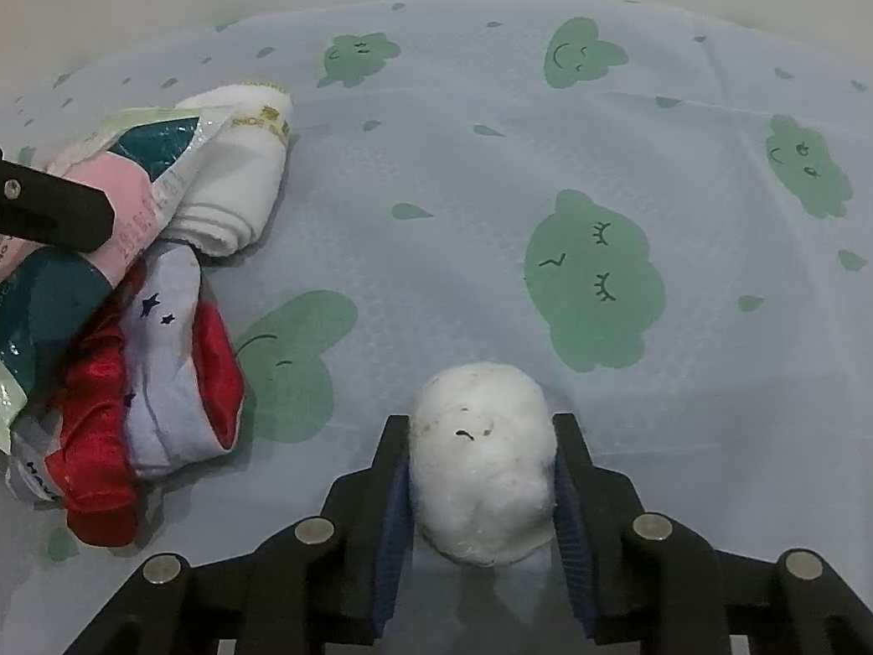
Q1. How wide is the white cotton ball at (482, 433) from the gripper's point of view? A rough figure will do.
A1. ~3 cm

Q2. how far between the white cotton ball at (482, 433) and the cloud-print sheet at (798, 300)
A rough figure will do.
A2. ~12 cm

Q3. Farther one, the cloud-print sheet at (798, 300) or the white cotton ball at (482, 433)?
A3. the cloud-print sheet

